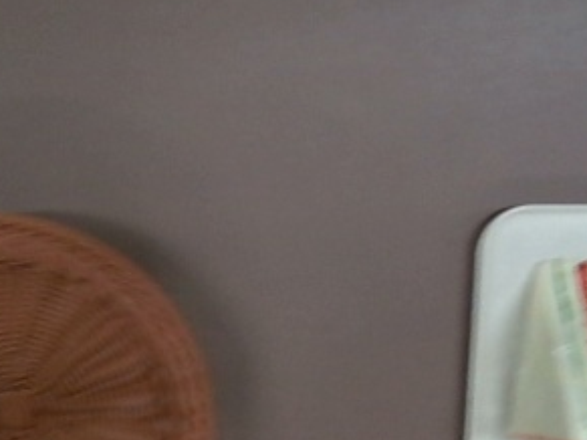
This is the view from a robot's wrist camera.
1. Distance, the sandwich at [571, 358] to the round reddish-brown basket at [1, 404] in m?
Around 0.425 meters
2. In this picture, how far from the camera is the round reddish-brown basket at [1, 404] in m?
Around 0.560 meters
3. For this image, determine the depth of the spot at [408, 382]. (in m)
Around 0.592 meters
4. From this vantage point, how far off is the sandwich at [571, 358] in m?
Around 0.579 meters
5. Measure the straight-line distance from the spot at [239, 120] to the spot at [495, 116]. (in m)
Around 0.180 meters
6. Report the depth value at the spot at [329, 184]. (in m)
Around 0.567 meters
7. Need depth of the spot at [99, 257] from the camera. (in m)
Around 0.511 meters
